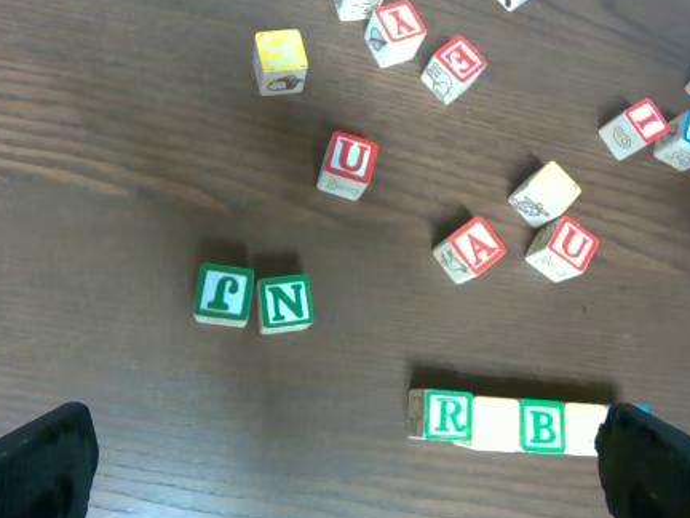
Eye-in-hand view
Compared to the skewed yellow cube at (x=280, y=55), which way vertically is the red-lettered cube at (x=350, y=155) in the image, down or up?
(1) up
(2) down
2
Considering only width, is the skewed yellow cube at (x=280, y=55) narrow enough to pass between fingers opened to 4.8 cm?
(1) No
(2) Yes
2
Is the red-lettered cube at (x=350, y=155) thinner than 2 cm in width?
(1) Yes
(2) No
2
